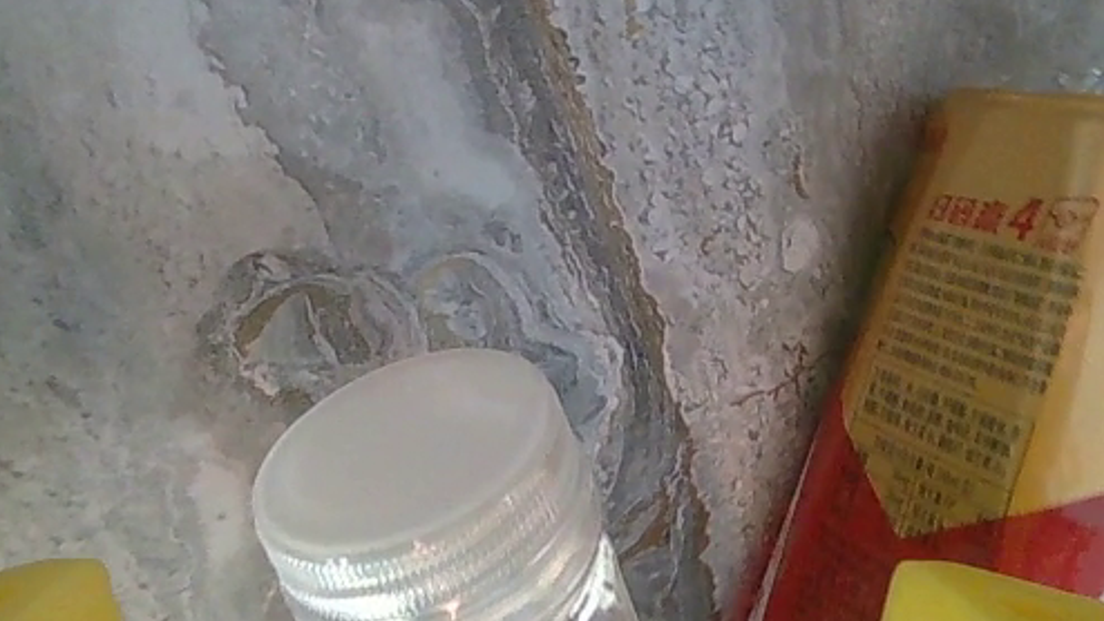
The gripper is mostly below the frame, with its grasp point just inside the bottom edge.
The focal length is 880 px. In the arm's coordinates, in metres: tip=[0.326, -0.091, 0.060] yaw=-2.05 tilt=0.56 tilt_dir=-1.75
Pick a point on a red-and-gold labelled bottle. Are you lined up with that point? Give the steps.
Red-and-gold labelled bottle: at (1006, 407)
Going straight down, the gripper lands at: (483, 593)
Offset right in the image ≈ 0.096 m
Offset up in the image ≈ -0.001 m
Image right, in the arm's axes = (cos(yaw), sin(yaw)) = (cos(-2.05), sin(-2.05)) = (-0.461, -0.887)
Image up, in the arm's axes = (-sin(yaw), cos(yaw)) = (0.887, -0.461)
Move = offset right * image right + offset up * image up = 0.096 * (-0.461, -0.887) + (-0.001) * (0.887, -0.461) = (-0.045, -0.085) m
Target = tip + move = (0.326, -0.091) + (-0.045, -0.085) = (0.281, -0.176) m
Length of the move = sqrt((-0.045)^2 + (-0.085)^2) = 0.096 m
Lined up (within 0.02 m)? 0.096 >= 0.02, so no
